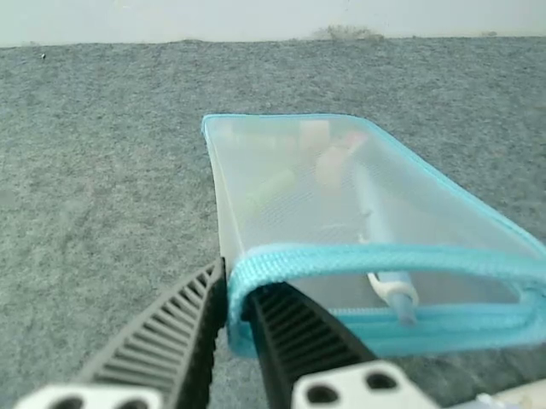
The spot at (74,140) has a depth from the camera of 0.312 metres.
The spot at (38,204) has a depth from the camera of 0.268 metres.
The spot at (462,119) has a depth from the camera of 0.310 metres.
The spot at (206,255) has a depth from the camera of 0.234 metres.
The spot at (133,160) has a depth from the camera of 0.293 metres.
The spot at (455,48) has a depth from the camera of 0.382 metres.
